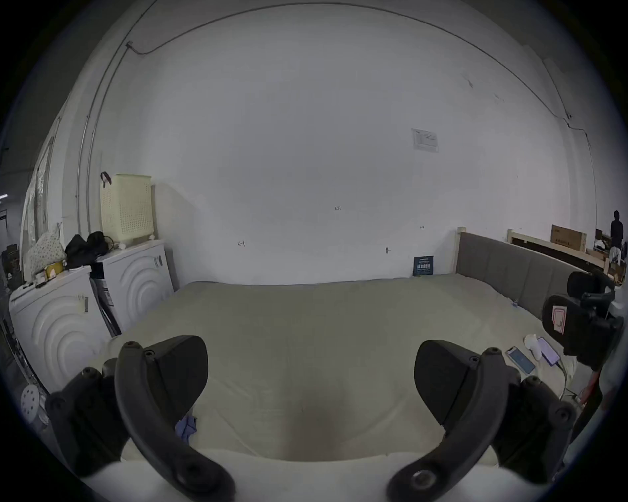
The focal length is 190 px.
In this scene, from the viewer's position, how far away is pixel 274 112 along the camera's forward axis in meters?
1.00

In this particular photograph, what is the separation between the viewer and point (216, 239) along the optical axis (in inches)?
46.66

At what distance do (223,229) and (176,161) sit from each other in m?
0.68

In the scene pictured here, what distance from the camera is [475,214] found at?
1.16 metres

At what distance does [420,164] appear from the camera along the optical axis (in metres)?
1.09

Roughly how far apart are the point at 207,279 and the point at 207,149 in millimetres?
939

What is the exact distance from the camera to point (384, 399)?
36.5 cm

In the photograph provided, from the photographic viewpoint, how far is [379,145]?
1062 mm

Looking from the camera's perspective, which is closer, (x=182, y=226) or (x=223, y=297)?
(x=223, y=297)

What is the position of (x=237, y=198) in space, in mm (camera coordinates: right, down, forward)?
(-498, -343, 1127)

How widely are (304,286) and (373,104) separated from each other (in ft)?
4.32

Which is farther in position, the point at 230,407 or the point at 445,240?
the point at 445,240

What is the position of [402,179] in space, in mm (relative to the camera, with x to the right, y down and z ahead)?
(593, -478, 1114)

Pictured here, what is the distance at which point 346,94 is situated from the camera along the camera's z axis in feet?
3.19

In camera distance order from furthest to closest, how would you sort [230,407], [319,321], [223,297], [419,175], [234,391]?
[419,175]
[223,297]
[319,321]
[234,391]
[230,407]

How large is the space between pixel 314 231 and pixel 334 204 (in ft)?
0.69

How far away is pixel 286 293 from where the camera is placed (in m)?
1.04

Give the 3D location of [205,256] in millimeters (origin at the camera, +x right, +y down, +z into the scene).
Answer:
(-781, 40, 1211)

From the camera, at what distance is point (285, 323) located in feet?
2.42

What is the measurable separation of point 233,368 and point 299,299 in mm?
515

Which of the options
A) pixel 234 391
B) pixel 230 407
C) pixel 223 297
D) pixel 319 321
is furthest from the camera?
pixel 223 297

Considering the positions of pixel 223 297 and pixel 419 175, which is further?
pixel 419 175

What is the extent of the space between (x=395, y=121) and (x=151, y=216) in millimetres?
1907
